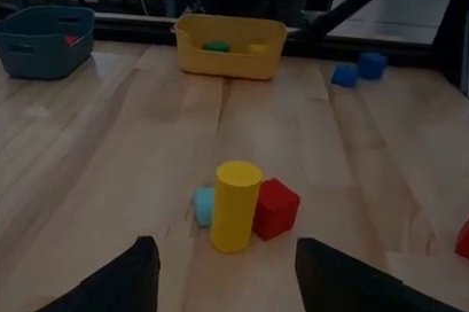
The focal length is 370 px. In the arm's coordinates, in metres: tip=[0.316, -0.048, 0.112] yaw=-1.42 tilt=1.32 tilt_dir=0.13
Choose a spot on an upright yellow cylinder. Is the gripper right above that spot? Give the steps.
Upright yellow cylinder: pixel (235, 204)
Spot straight below the gripper: below the picture
Gap right in the picture ≈ 0.017 m
Gap up in the picture ≈ 0.110 m
Picture right, in the arm's axes = (cos(yaw), sin(yaw)) = (cos(-1.42), sin(-1.42)) = (0.150, -0.989)
Picture up, in the arm's axes = (-sin(yaw), cos(yaw)) = (0.989, 0.150)
Move = gap right × picture right + gap up × picture up = 0.017 × (0.150, -0.989) + 0.110 × (0.989, 0.150) = (0.111, 0.000) m
New position = tip + move = (0.316, -0.048) + (0.111, 0.000) = (0.427, -0.048) m
Length of the move = √(0.111² + 0.000²) = 0.111 m
Lined up (within 0.02 m)? 0.111 ≥ 0.02, so no
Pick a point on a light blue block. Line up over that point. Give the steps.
Light blue block: pixel (204, 207)
Spot straight below the gripper: below the picture
Gap right in the picture ≈ 0.000 m
Gap up in the picture ≈ 0.144 m
Picture right, in the arm's axes = (cos(yaw), sin(yaw)) = (cos(-1.42), sin(-1.42)) = (0.150, -0.989)
Picture up, in the arm's axes = (-sin(yaw), cos(yaw)) = (0.989, 0.150)
Move = gap right × picture right + gap up × picture up = 0.000 × (0.150, -0.989) + 0.144 × (0.989, 0.150) = (0.142, 0.022) m
New position = tip + move = (0.316, -0.048) + (0.142, 0.022) = (0.458, -0.026) m
Length of the move = √(0.142² + 0.022²) = 0.144 m
Lined up before the move (within 0.02 m)? 0.144 ≥ 0.02, so no
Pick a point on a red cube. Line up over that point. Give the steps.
Red cube: pixel (275, 208)
Spot straight below the gripper: below the picture
Gap right in the picture ≈ 0.047 m
Gap up in the picture ≈ 0.125 m
Picture right, in the arm's axes = (cos(yaw), sin(yaw)) = (cos(-1.42), sin(-1.42)) = (0.150, -0.989)
Picture up, in the arm's axes = (-sin(yaw), cos(yaw)) = (0.989, 0.150)
Move = gap right × picture right + gap up × picture up = 0.047 × (0.150, -0.989) + 0.125 × (0.989, 0.150) = (0.131, -0.028) m
New position = tip + move = (0.316, -0.048) + (0.131, -0.028) = (0.447, -0.076) m
Length of the move = √(0.131² + (-0.028)²) = 0.134 m
Lined up before the move (within 0.02 m)? 0.134 ≥ 0.02, so no
